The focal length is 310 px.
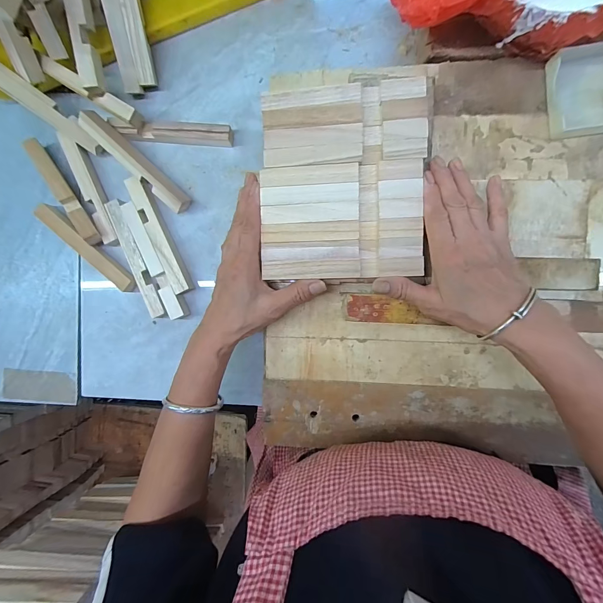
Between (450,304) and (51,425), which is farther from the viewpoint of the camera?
(51,425)

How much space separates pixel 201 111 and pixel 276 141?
15.6cm

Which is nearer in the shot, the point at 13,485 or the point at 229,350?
the point at 229,350

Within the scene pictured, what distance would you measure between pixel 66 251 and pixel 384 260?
40.4cm

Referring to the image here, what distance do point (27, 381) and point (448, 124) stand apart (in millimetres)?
585

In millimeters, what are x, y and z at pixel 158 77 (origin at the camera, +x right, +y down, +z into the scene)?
(-176, -276, 376)

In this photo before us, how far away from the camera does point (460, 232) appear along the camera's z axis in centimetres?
26.4

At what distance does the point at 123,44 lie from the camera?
13.45 inches

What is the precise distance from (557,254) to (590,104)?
0.473 ft

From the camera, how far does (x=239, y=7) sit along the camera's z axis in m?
0.366

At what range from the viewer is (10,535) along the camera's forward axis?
1.488ft

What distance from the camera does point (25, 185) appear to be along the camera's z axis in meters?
0.405

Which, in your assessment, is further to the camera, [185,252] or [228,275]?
[185,252]

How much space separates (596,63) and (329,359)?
38.0cm

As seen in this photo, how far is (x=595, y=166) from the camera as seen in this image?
11.82 inches

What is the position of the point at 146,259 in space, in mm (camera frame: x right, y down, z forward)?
(-186, -51, 368)

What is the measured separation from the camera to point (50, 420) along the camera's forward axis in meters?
0.557

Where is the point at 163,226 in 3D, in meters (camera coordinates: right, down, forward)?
(-0.167, -0.091, 0.371)

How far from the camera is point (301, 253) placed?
0.294 m

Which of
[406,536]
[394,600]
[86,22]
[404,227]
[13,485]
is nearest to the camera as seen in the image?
[394,600]

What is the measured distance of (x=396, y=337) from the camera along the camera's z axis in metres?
0.323

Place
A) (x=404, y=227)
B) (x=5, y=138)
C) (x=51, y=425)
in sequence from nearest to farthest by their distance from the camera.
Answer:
(x=404, y=227)
(x=5, y=138)
(x=51, y=425)

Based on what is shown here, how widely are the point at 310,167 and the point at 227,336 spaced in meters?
0.178
